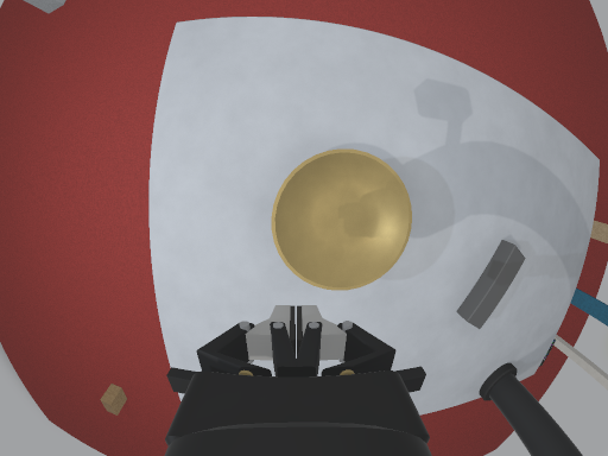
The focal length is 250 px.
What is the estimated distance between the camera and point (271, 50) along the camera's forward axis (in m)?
0.188

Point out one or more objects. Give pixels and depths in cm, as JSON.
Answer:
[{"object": "block", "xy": [492, 284], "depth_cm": 22.8}, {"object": "bowl", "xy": [341, 219], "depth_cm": 22.3}]

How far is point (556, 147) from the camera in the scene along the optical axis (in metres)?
0.221

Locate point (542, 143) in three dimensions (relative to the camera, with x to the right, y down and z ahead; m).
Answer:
(0.341, -0.121, 0.218)

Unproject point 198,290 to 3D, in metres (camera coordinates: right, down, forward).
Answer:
(-0.110, 0.065, 0.236)

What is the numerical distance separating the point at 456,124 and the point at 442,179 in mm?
65

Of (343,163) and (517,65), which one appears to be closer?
(343,163)

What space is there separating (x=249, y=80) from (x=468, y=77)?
23.9 cm

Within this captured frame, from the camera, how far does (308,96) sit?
20.1cm

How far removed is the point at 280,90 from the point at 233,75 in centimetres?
4.8

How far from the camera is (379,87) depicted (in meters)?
0.201

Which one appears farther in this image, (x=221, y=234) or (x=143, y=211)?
(x=143, y=211)

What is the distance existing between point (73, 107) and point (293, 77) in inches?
67.58

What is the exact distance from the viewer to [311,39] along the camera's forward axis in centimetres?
18.7

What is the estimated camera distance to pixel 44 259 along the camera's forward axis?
1.109 meters

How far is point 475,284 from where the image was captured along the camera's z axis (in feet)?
0.832

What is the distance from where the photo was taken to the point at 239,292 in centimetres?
23.9

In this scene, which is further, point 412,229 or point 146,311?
point 146,311
